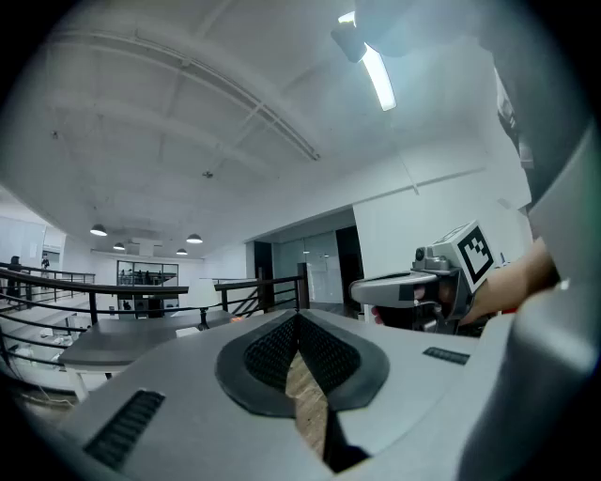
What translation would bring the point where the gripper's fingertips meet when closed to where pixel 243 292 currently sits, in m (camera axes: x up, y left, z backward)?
(-1.180, 1.301, -3.057)

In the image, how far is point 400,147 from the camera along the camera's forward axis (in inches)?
71.95

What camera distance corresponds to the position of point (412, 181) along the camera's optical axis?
1.713 m

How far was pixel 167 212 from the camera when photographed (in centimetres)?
384.2

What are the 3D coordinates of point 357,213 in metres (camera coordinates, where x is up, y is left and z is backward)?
(0.473, -1.018, -2.286)

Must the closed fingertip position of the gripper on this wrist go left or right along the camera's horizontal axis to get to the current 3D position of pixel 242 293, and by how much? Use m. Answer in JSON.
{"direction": "left", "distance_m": 1.311}

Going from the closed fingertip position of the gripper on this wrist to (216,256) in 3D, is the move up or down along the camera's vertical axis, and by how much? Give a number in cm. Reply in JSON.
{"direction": "down", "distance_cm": 58.3}

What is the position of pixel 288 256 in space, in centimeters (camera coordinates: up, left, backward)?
(-63.4, 36.1, -569.1)

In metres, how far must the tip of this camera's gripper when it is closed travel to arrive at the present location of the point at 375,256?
2.289

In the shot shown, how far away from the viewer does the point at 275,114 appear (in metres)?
1.755

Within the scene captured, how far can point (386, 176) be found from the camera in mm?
1975

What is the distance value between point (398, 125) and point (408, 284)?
10.473 ft

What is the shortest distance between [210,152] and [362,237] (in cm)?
343.9

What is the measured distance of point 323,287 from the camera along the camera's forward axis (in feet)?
15.234

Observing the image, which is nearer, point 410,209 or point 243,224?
point 410,209

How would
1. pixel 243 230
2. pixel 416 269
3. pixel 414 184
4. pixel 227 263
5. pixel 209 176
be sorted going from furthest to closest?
pixel 227 263
pixel 243 230
pixel 209 176
pixel 414 184
pixel 416 269

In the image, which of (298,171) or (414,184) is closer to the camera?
(414,184)

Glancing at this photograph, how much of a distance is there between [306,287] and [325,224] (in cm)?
246.4

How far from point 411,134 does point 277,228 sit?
130.59 inches

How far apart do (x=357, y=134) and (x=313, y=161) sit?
42.44 inches

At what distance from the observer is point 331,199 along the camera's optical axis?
8.384 feet

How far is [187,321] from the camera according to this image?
3.024 feet

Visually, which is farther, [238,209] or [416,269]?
[238,209]

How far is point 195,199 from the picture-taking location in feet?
12.282

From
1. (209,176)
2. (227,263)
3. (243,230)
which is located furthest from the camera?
(227,263)

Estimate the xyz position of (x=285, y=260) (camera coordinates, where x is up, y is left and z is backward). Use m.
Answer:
(-0.798, 0.482, -5.757)

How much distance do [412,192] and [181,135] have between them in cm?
413.4
